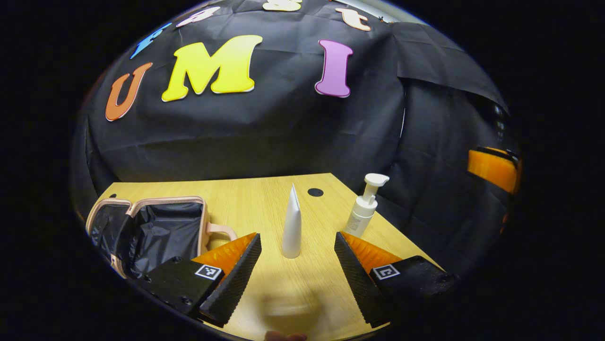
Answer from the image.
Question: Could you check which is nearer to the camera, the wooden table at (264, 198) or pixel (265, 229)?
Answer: Pixel (265, 229)

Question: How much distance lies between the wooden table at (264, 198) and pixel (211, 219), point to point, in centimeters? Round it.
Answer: 17 cm

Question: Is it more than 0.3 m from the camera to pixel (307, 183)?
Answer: Yes

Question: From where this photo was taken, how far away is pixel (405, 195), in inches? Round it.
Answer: 24 in

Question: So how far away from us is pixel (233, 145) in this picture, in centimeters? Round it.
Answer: 44 cm

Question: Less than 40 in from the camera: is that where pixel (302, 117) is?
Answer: Yes

